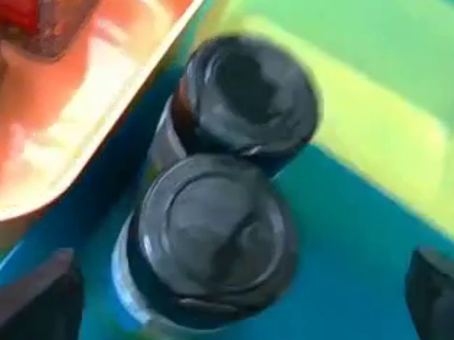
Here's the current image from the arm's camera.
Query: The lid at (212, 242): how wide, in centimetres? Digits only.
Result: 4.3
Query: Find the depth of the lid at (212, 242). Give it in centimetres. Digits only.
Result: 11.1
